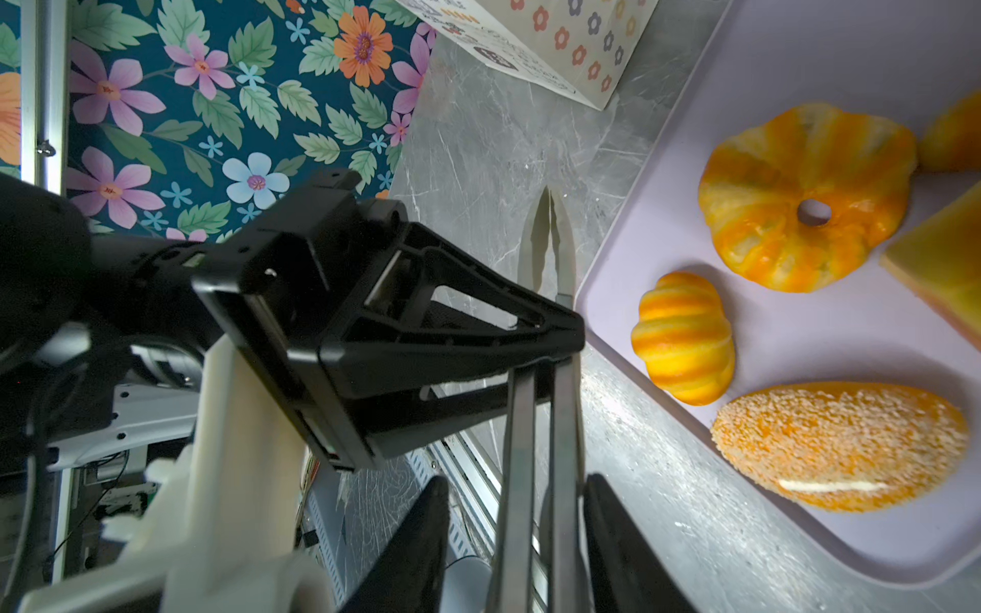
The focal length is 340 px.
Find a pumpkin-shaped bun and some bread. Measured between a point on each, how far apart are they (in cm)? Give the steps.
Pumpkin-shaped bun: at (829, 156), depth ≈ 20.1 cm
Bread: at (853, 448), depth ≈ 17.6 cm
Difference across the image ≈ 15.0 cm
Depth difference = 20.1 - 17.6 = 2.5 cm
Straight-line distance = √(difference across the image² + depth difference²) = √(15.0² + 2.5²) = 15.2 cm
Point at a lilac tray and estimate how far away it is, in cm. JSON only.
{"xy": [887, 58], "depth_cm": 21.1}
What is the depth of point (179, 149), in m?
0.492
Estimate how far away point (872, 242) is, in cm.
20.4
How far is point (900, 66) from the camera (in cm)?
20.7
